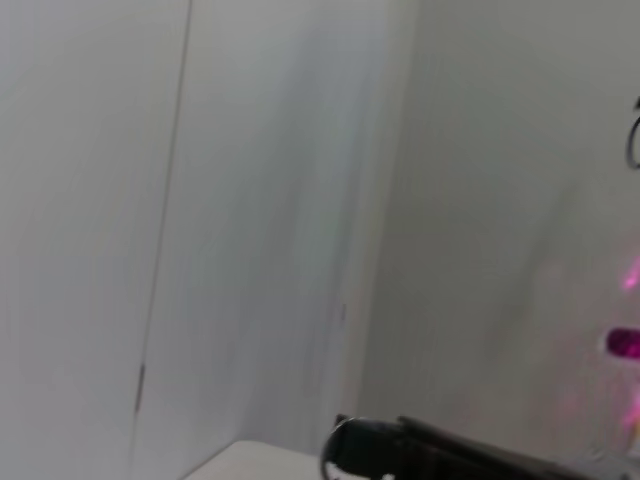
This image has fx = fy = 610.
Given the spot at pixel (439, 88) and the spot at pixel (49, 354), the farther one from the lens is the spot at pixel (439, 88).
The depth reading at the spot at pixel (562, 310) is 1.41 metres.
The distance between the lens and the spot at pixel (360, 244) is 1.25 metres.
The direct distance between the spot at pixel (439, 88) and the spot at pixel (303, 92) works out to 0.79 metres.
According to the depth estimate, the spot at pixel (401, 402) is 1.49 metres from the camera.
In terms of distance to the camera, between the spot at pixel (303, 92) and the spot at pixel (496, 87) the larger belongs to the spot at pixel (496, 87).
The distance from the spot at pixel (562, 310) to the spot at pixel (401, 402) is 0.44 metres.
